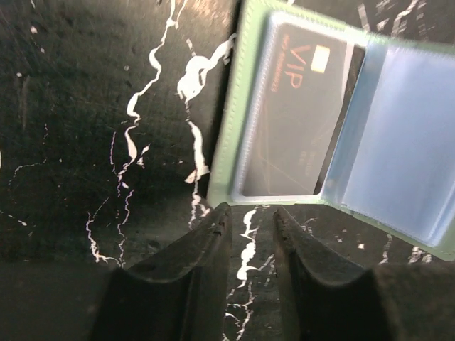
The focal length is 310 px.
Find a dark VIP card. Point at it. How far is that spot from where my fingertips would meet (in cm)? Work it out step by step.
Where the fingertips would meet: at (251, 210), depth: about 14.9 cm
Dark VIP card: at (315, 62), depth: about 15.4 cm
Forward = object depth - fingertip depth = 15.4 - 14.9 = 0.5 cm
Right of the fingertips: about 3.2 cm
Down from the fingertips: about -7.4 cm
Distance = sqrt(forward^2 + right^2 + down^2) = sqrt(0.5^2 + 3.2^2 + (-7.4)^2) = 8.1 cm
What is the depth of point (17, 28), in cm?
10.9
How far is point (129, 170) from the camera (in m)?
0.145
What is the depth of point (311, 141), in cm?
17.0
